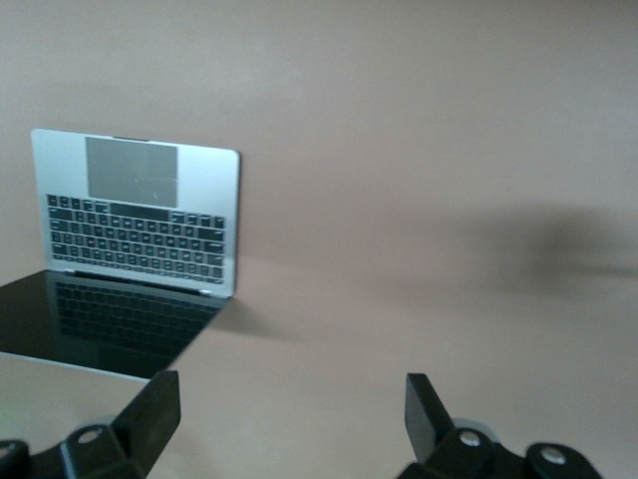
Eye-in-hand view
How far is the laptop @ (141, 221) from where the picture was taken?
54.9 centimeters
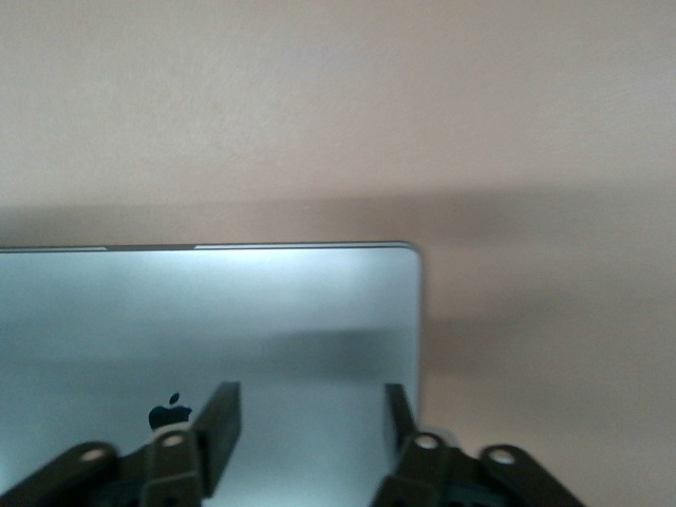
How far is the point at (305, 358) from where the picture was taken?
24.7 centimeters
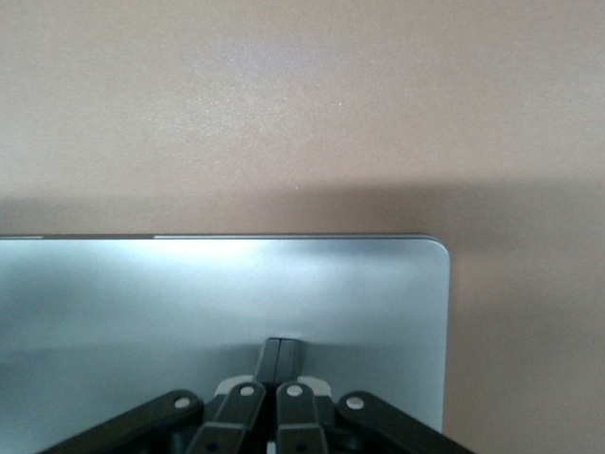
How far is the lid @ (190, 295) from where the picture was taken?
16.5 centimeters
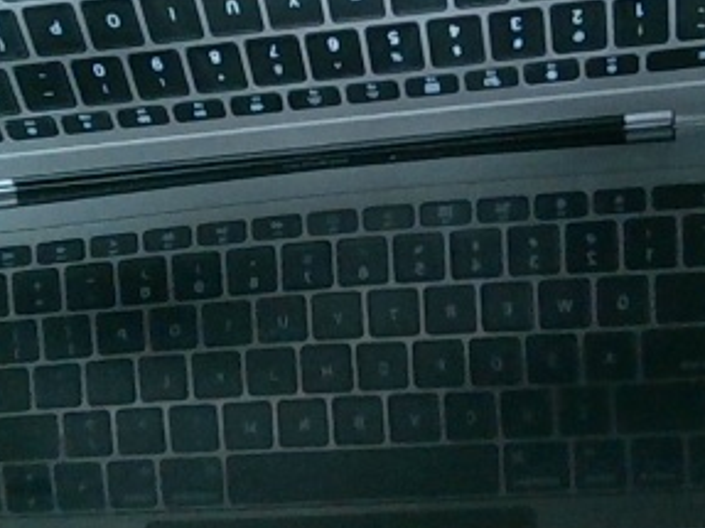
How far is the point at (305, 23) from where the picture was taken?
28.8 centimeters
